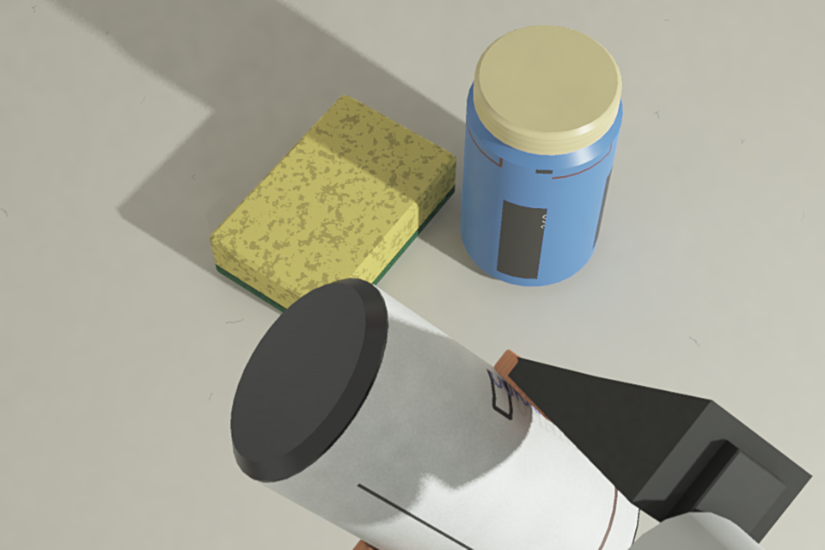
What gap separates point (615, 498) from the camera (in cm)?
43.5

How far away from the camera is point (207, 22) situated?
77.7 cm

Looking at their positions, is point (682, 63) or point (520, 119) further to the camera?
point (682, 63)

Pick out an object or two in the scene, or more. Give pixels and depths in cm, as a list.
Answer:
- jar (539, 154): 59.3 cm

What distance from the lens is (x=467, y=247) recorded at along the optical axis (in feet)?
2.247

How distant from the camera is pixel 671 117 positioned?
74.2 centimetres

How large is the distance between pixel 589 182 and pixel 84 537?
0.273 metres

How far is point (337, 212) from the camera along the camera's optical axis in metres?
0.673

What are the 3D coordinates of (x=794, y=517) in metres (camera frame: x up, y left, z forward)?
(-0.108, -0.170, 0.622)

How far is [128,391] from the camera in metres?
0.655

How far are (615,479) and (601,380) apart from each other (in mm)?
37

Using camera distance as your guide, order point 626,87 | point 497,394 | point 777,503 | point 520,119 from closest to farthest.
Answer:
point 777,503 → point 497,394 → point 520,119 → point 626,87

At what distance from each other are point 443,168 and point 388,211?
0.038m

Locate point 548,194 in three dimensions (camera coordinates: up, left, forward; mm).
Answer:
(35, -60, 613)

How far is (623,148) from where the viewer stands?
2.398 ft

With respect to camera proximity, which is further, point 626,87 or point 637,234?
point 626,87

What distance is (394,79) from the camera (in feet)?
2.479

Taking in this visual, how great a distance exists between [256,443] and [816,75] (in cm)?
47.3
